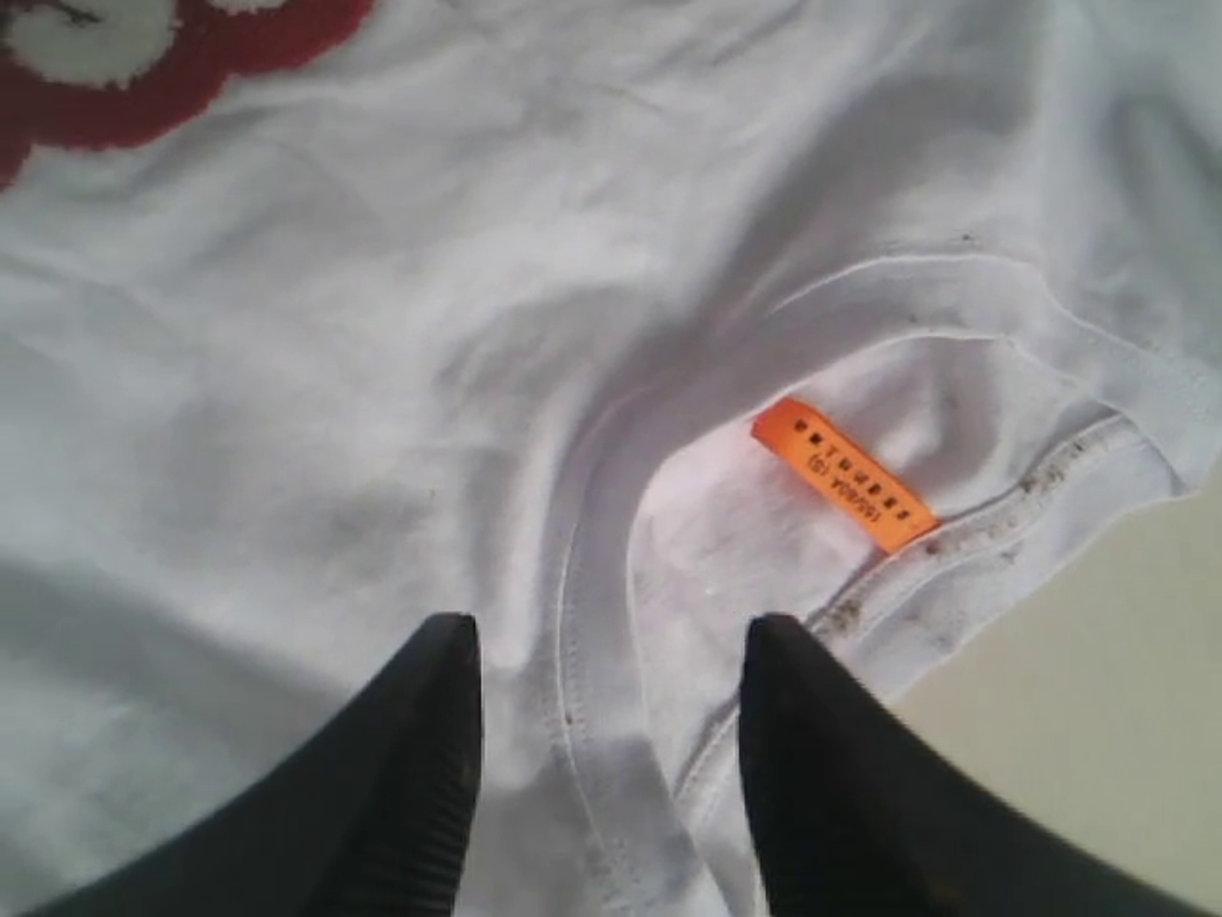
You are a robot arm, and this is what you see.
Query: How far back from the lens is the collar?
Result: 19.6 cm
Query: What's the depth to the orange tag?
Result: 20.8 cm
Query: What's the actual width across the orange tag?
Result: 1.4 cm
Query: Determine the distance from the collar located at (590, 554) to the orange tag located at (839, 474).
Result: 5.8 cm
